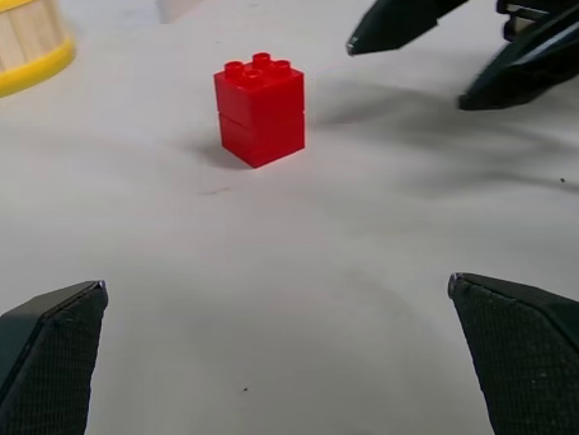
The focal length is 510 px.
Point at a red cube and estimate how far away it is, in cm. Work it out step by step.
Pixel: (262, 112)
Endpoints: (255, 54), (269, 162)
Size in the image = √((269 - 255)² + (162 - 54)²) = 109 px
Real size ≈ 4.7 cm
Distance from the camera = focal length × real size / size in the image = 510 × 4.7 / 109 = 22.0 cm
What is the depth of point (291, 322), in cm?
15.5
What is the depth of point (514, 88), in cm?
16.4
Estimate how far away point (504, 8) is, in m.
0.216
